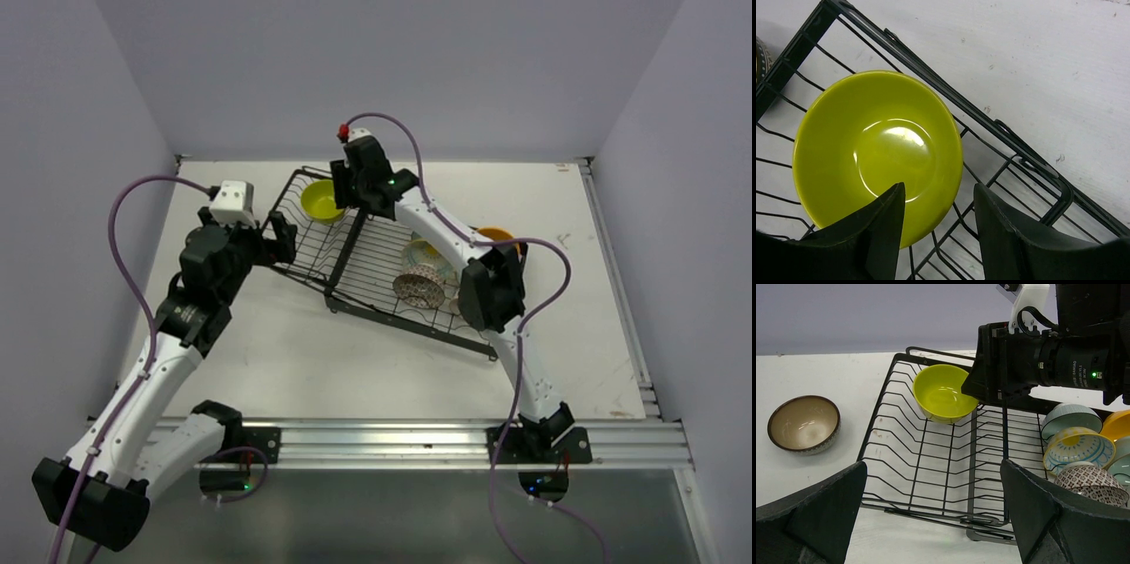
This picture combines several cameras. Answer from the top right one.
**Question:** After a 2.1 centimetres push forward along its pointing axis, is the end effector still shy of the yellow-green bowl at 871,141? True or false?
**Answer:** True

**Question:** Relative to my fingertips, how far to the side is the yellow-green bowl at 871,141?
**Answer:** Estimate: 5.1 centimetres to the left.

